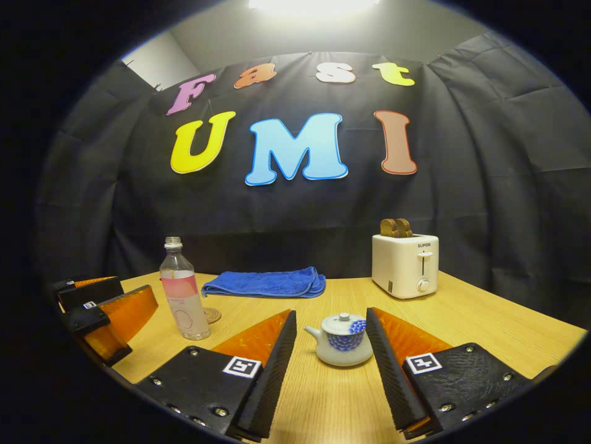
How far back from the lens is the point at (250, 354) in inches?
approx. 3.2 in
Check whether the distance from the camera to the point at (348, 291) exceeds 12 in.
yep
hey which is further back, the point at (468, 304) or the point at (475, 240)
the point at (475, 240)
How distant is the point at (250, 354) from the point at (300, 143) in inches?
approx. 27.1 in
When you look at this picture and think about how far things are from the camera, which would you say is nearer, the point at (361, 186) or the point at (252, 314)?
the point at (252, 314)
What's the depth of the point at (300, 143) in this frame in inches?
approx. 25.4 in
